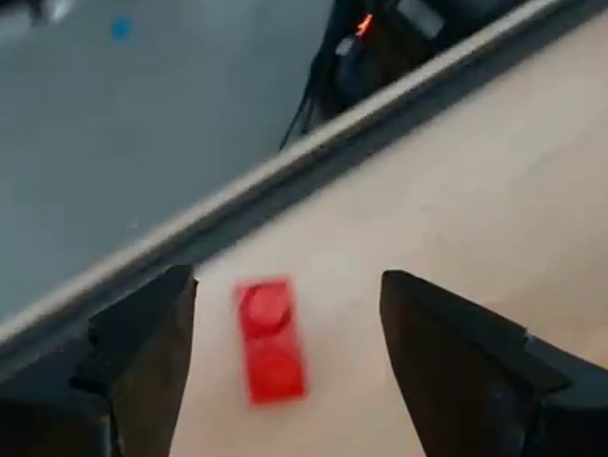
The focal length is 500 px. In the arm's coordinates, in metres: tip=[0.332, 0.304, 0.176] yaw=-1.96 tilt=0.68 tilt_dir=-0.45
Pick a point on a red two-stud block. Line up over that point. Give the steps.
Red two-stud block: pixel (273, 349)
Where the gripper would land: (247, 351)
Offset right in the image ≈ 0.014 m
Offset up in the image ≈ 0.000 m
Image right, in the arm's axes = (cos(yaw), sin(yaw)) = (cos(-1.96), sin(-1.96)) = (-0.379, -0.925)
Image up, in the arm's axes = (-sin(yaw), cos(yaw)) = (0.925, -0.379)
Move = offset right × image right + offset up × image up = 0.014 × (-0.379, -0.925) + 0.000 × (0.925, -0.379) = (-0.005, -0.013) m
Target = tip + move = (0.332, 0.304) + (-0.005, -0.013) = (0.327, 0.291) m
Length of the move = √((-0.005)² + (-0.013)²) = 0.014 m
Lined up before the move (within 0.02 m)? 0.014 < 0.02, so yes
